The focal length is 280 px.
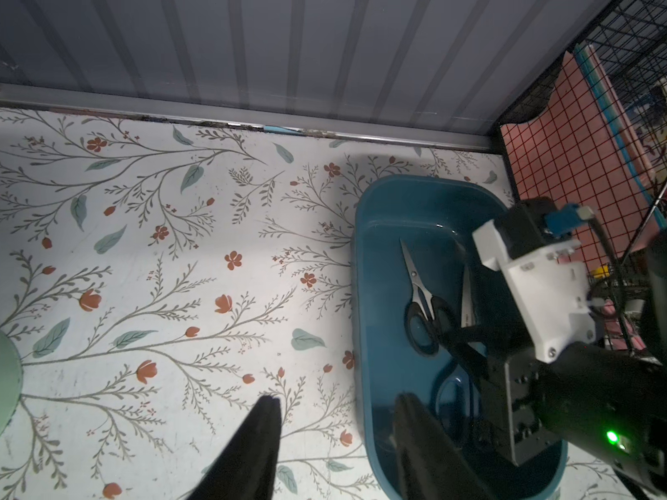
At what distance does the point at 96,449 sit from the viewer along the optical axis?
205mm

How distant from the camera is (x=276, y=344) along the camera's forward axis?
9.91 inches

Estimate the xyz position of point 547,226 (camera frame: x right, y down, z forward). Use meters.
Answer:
(0.128, -0.013, 0.168)

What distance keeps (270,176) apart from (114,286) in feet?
0.557

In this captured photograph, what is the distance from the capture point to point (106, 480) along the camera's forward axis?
20.1 cm

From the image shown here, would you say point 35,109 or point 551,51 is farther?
point 551,51

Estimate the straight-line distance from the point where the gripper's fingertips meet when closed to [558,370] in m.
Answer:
0.143

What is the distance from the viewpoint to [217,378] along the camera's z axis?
234 mm

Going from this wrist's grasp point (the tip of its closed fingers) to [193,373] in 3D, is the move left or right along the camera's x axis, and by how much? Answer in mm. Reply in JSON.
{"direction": "left", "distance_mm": 116}

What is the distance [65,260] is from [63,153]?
102 mm

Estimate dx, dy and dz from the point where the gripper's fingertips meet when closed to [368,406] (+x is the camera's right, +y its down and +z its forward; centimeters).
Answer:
(2.4, 5.0, 9.7)

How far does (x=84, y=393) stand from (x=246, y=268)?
0.481 ft

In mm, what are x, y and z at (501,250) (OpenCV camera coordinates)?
(110, 0, 184)

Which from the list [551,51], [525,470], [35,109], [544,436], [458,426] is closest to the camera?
[544,436]

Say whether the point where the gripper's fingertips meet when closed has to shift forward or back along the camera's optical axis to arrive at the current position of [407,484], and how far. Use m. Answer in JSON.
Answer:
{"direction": "back", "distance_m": 0.018}

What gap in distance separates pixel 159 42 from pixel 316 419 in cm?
36.0

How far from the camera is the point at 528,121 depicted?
386 millimetres

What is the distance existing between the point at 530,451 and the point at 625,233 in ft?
0.685

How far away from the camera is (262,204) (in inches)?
11.46

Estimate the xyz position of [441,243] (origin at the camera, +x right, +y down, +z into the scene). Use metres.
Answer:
(0.121, -0.007, 0.316)

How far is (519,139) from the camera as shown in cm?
36.3

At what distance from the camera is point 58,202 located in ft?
0.824

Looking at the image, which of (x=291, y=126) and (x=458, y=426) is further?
(x=291, y=126)

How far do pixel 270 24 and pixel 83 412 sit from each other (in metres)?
0.342

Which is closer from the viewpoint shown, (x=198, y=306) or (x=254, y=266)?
(x=198, y=306)

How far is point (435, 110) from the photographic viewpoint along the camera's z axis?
1.229 ft

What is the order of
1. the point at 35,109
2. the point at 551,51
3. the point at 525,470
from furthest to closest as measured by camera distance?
the point at 551,51
the point at 35,109
the point at 525,470
